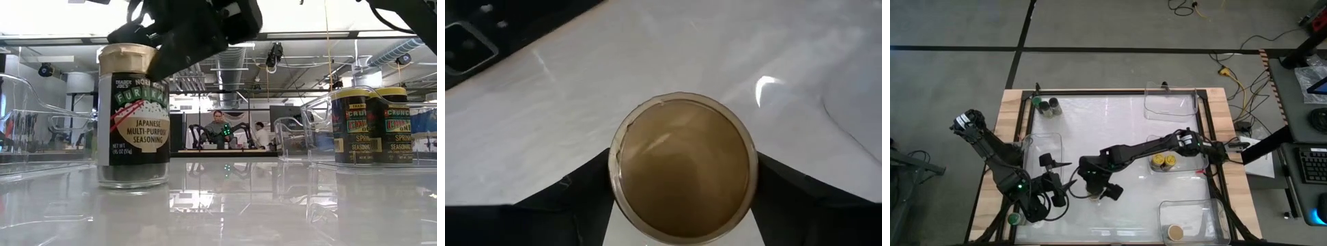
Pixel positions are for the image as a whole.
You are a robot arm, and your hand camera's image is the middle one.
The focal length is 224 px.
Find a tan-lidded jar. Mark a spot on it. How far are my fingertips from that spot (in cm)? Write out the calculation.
Where the fingertips would meet: at (684, 160), depth ≈ 10.9 cm
Tan-lidded jar: at (682, 164), depth ≈ 8.9 cm
Forward = object depth - fingertip depth = 8.9 - 10.9 = -2.0 cm
Right of the fingertips ≈ -0.3 cm
Down from the fingertips ≈ -0.2 cm
Total distance = √(forward² + right² + down²) = √((-2.0)² + (-0.3)² + (-0.2)²) = 2.0 cm
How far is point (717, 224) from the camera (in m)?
0.09
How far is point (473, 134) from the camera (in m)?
0.20
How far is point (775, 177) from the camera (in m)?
0.08
